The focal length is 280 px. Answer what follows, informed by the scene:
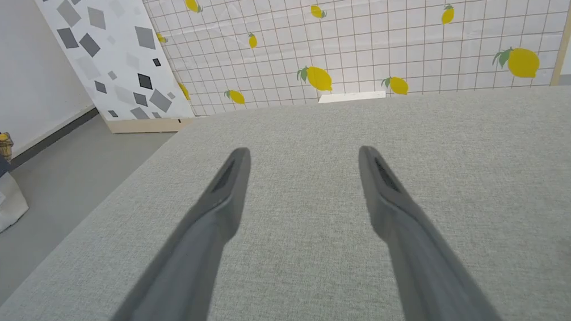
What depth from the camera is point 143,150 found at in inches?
50.07

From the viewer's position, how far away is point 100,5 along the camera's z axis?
1008 mm

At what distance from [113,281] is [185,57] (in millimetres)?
970

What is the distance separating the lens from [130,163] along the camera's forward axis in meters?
1.205

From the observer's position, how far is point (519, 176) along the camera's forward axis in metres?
0.230

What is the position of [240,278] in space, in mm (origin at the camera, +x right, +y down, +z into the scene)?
(-36, 93, 230)

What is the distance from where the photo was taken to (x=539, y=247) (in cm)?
18.3

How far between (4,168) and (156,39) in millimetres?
732

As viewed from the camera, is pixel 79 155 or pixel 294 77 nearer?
pixel 294 77

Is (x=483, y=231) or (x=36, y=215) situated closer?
(x=483, y=231)

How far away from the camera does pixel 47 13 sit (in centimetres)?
108.7

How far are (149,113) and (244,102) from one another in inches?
20.42

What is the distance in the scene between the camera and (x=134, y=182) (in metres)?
0.397

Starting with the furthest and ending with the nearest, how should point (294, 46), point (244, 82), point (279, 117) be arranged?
1. point (244, 82)
2. point (294, 46)
3. point (279, 117)

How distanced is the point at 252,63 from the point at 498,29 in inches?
29.99

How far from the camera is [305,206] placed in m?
0.268

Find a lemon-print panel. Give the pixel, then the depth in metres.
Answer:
(385,28), 0.792 metres

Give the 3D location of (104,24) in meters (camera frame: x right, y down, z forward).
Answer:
(-0.719, -0.536, 1.059)
